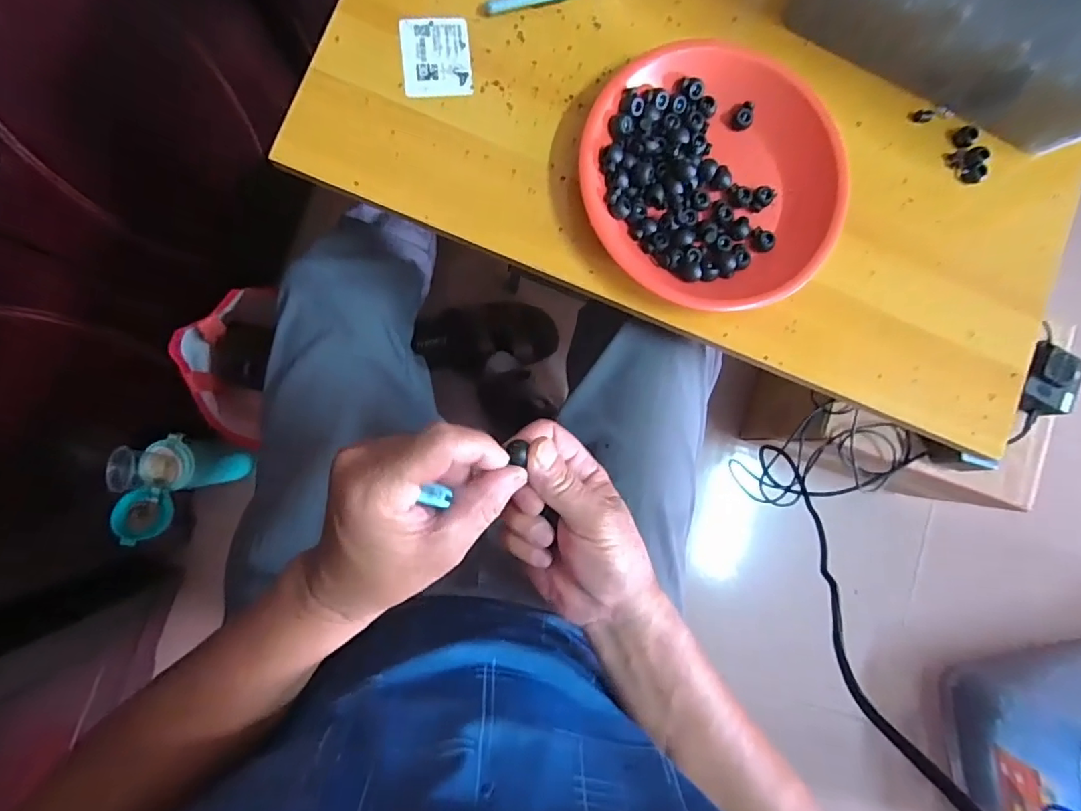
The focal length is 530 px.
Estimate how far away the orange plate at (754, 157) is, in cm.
39.2
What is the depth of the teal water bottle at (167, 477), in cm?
66.7
